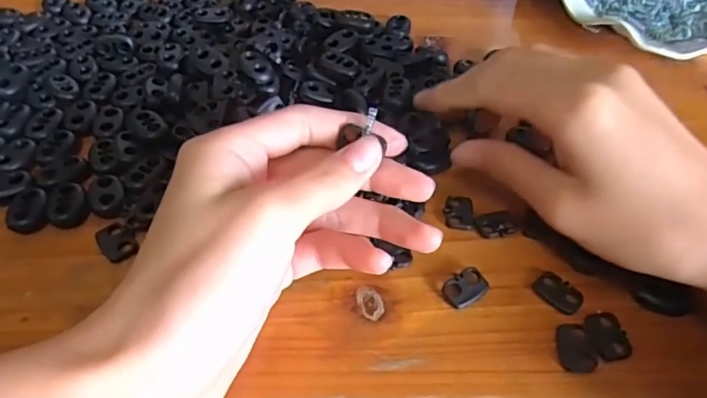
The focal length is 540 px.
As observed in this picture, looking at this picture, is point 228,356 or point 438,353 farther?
point 438,353

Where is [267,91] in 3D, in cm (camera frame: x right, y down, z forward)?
(-4.4, -5.5, 27.6)

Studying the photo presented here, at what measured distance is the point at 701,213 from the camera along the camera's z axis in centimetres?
17.7

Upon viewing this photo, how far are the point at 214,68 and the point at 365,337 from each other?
155 mm

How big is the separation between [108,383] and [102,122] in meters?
0.165

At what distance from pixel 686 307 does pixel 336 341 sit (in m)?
0.138

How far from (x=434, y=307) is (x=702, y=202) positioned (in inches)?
3.86

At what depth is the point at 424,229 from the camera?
0.617 feet

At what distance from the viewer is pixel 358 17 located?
12.09 inches

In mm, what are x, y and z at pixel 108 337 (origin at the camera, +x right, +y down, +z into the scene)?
(-64, 36, 141)

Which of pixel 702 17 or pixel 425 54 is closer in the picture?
pixel 425 54

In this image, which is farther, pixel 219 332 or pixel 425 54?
pixel 425 54

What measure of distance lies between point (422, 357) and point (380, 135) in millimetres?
82

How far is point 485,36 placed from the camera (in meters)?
0.337

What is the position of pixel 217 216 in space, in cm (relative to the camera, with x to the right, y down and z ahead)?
(-3.9, 0.5, 15.6)

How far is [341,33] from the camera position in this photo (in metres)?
0.297

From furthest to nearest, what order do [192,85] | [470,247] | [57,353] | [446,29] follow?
[446,29], [192,85], [470,247], [57,353]

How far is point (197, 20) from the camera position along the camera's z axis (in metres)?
0.324

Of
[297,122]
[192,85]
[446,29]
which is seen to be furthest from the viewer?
[446,29]

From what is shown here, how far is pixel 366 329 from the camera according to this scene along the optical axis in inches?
8.02

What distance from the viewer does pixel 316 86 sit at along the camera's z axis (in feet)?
0.907

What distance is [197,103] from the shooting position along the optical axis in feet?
0.856

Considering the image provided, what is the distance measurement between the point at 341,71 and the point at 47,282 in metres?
0.165
